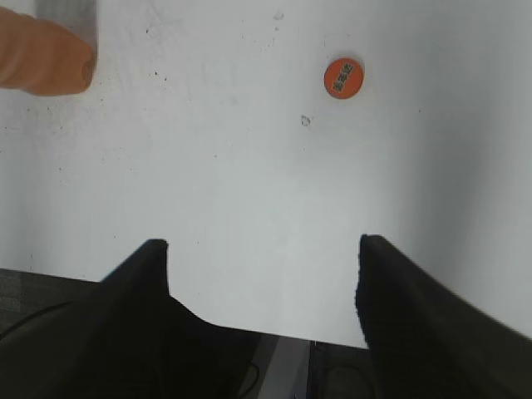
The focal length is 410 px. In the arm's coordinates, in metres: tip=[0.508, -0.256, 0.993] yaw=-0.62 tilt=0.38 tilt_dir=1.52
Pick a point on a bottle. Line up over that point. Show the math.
Bottle: at (45, 60)
Going straight down, the gripper lands at: (315, 188)
Error right in the image: about -0.197 m
Error up in the image: about 0.097 m
Image right, in the arm's axes = (cos(yaw), sin(yaw)) = (cos(-0.62), sin(-0.62)) = (0.814, -0.581)
Image up, in the arm's axes = (-sin(yaw), cos(yaw)) = (0.581, 0.814)
Move = error right * image right + error up * image up = -0.197 * (0.814, -0.581) + 0.097 * (0.581, 0.814) = (-0.104, 0.193) m
Goal = tip + move = (0.508, -0.256) + (-0.104, 0.193) = (0.404, -0.063) m
Length of the move = sqrt((-0.104)^2 + 0.193^2) = 0.219 m
Lined up already (within 0.02 m)? 0.219 >= 0.02, so no
